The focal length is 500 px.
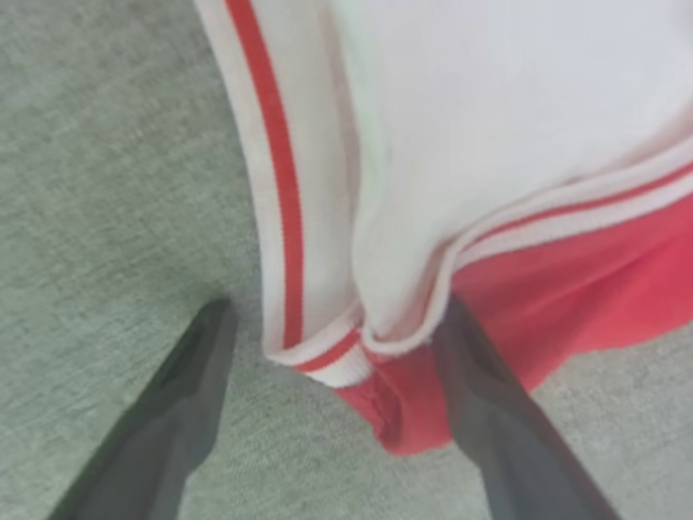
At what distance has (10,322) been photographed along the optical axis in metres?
0.092

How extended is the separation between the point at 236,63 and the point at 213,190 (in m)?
0.021

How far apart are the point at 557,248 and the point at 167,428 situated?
0.243 ft

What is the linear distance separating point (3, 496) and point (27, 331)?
1.85 inches

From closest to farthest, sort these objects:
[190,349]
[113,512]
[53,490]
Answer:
[113,512] → [190,349] → [53,490]

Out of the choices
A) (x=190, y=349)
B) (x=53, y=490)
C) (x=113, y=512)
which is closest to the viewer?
(x=113, y=512)

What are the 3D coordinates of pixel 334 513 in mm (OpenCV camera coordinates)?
(-3, 65, 124)

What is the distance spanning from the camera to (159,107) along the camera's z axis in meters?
0.079

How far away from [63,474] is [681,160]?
0.141 meters

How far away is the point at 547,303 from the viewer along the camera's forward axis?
9.9 cm

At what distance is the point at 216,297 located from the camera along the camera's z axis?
0.307 ft

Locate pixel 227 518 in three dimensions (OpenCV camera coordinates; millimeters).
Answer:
(-29, 64, 120)

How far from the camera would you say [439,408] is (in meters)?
0.105

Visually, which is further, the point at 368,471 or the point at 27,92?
the point at 368,471

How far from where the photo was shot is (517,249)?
91 millimetres

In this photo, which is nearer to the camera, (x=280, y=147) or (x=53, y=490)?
(x=280, y=147)

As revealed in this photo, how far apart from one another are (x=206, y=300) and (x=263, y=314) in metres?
0.011

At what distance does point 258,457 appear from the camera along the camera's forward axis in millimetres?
112

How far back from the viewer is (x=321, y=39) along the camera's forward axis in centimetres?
7.5

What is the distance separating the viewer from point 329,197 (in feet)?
0.280

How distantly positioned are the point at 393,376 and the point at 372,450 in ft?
0.086

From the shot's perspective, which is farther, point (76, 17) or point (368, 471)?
point (368, 471)

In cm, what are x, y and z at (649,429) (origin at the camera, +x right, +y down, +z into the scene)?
(7.9, 4.4, 12.4)
